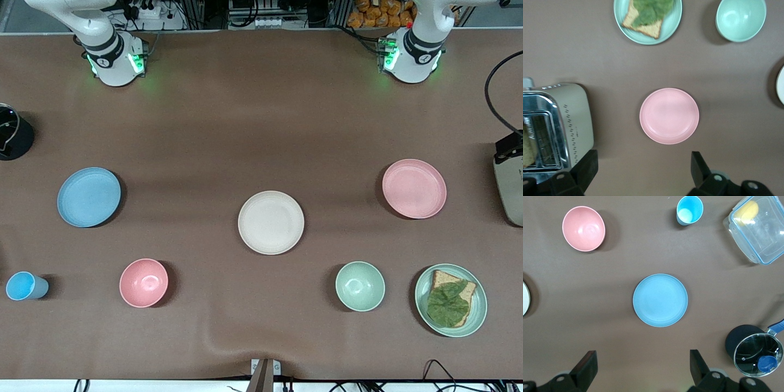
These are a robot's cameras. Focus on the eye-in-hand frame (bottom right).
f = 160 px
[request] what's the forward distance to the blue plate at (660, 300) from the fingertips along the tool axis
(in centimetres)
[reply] 43.0
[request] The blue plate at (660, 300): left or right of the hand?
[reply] right
